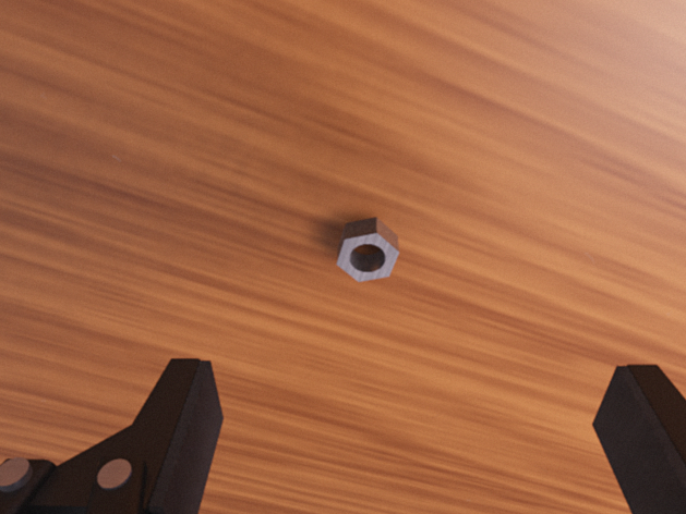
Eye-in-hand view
Q1. please estimate depth for the nut at (372,261)
(A) 84 mm (B) 274 mm (C) 497 mm (D) 151 mm
A1. D

Q2. please estimate depth for the surface at (55,424)
(A) 107 mm (B) 53 mm (C) 435 mm (D) 216 mm
A2. D

Q3. please estimate depth for the surface at (550,362)
(A) 182 mm (B) 113 mm
A3. A

